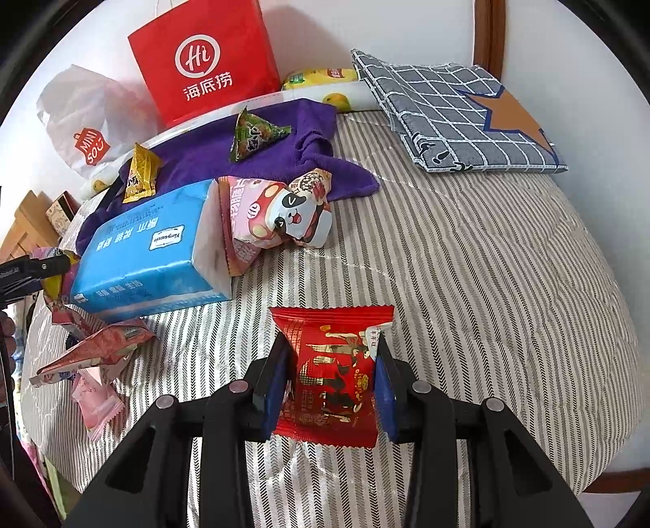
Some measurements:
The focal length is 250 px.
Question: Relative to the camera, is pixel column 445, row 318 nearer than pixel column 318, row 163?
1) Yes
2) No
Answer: 1) Yes

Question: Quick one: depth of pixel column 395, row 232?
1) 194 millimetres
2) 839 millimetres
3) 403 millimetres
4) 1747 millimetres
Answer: 1) 194 millimetres

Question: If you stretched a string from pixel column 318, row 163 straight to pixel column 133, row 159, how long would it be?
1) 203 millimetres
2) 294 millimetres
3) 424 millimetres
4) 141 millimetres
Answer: 2) 294 millimetres

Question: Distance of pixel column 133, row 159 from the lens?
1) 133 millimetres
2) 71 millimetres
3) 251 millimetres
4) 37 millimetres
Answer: 3) 251 millimetres

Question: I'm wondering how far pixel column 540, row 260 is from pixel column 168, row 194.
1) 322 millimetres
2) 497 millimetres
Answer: 1) 322 millimetres

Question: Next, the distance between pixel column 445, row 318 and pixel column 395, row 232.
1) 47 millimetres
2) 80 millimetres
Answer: 2) 80 millimetres

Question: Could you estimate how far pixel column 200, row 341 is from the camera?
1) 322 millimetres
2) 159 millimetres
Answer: 2) 159 millimetres

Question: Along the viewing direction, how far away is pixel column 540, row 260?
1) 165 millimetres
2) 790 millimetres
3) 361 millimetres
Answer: 1) 165 millimetres

